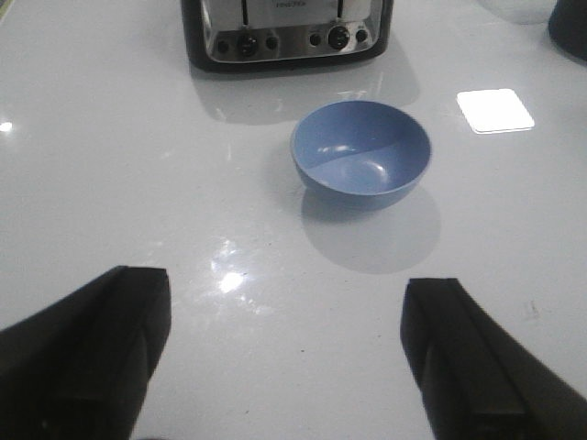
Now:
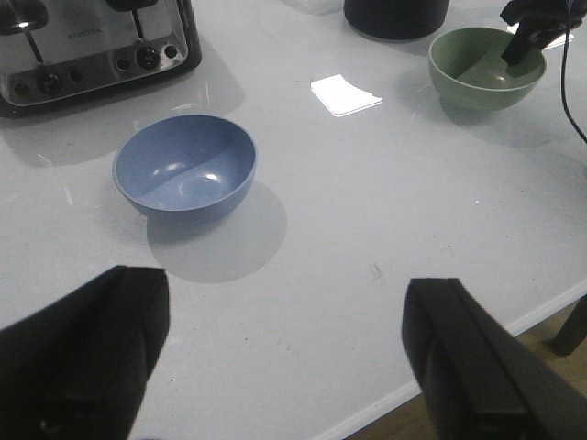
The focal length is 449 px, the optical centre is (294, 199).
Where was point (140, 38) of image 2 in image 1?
[338, 17]
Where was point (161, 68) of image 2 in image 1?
[348, 50]
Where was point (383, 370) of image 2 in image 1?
hidden
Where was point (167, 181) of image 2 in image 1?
[333, 159]
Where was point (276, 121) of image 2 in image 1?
[449, 126]
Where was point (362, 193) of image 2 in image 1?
[532, 225]
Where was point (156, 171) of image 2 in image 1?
[326, 149]
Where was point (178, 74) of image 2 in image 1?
[360, 59]
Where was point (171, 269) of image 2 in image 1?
[318, 245]
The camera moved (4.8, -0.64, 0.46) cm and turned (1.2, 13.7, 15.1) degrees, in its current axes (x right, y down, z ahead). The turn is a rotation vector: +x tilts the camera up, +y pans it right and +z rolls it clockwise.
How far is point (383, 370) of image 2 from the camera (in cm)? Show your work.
Match in image 1: hidden, so can't triangulate
Estimated depth ≈ 35.2 cm
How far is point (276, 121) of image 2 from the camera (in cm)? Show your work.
Match in image 1: (449, 126)
Lens distortion: small
Corrected for the turn = (449, 126) rotated by (-1.2, -13.7, -15.1) degrees = (315, 116)
Parallax in x = 315 − 276 = 39 px
Pixels from centre = 315 − 294 = 21 px
Depth = (focal length × move right − pixels from centre × move ahead) ÷ parallax = (449 × 4.8 − 21 × 0.46) ÷ 39 = (2155.2 − 9.66) ÷ 39 = 2145.54 ÷ 39 = 55.0 cm
